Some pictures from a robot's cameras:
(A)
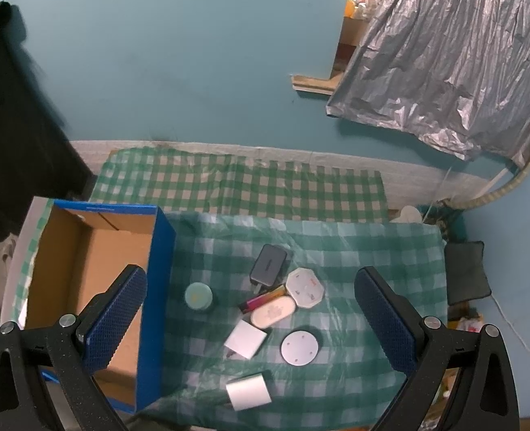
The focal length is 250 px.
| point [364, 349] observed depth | 36.0 cm |
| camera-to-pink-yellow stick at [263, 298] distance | 38.3 cm |
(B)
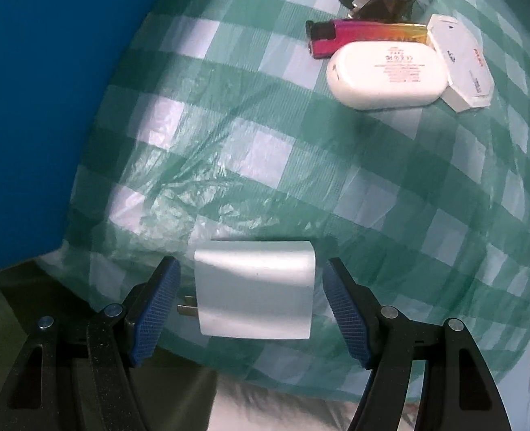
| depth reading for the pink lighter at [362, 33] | 10.1 cm |
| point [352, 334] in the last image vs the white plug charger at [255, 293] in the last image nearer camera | point [352, 334] in the last image |
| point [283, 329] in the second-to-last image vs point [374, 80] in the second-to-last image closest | point [283, 329] in the second-to-last image |
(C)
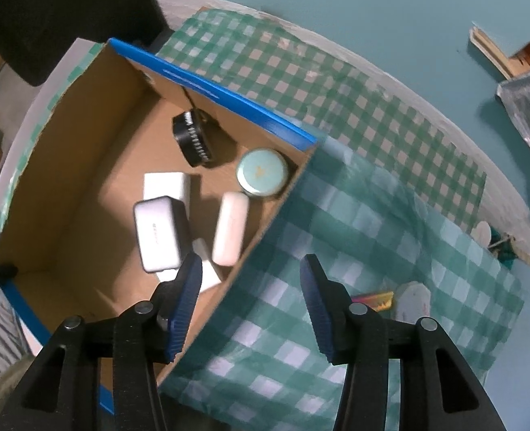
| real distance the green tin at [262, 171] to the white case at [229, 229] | 6.3 cm |
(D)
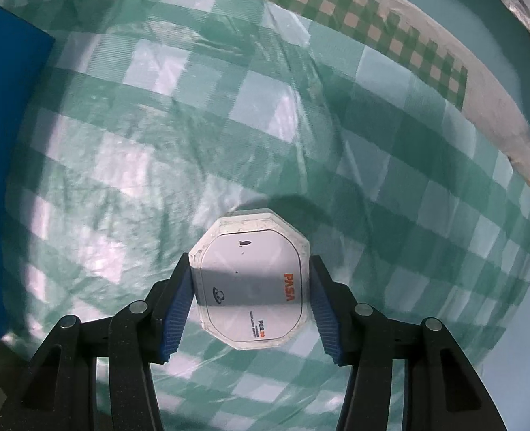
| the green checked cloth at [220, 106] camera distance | 12.0 cm |
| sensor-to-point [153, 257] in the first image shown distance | 32.6 cm |
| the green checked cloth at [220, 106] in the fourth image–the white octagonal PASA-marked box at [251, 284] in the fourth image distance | 9.0 cm |
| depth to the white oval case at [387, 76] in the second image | 9.7 cm |
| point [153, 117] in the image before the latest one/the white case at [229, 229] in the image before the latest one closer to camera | the white case at [229, 229] in the image before the latest one |
